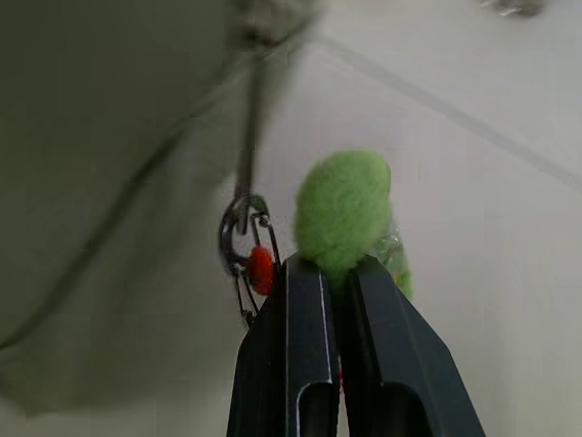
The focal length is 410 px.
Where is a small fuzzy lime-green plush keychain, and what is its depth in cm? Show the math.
Location: (340, 212)
Opposite edges: (305, 178), (381, 236)
Size in the image = √((381 - 305)² + (236 - 178)²) = 96 px
Physical size ≈ 2.1 cm
Depth = focal length · physical size / size in the image = 410 · 2.1 / 96 = 9.0 cm
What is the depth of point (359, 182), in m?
0.087
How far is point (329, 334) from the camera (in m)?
0.066
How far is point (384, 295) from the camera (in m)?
0.073
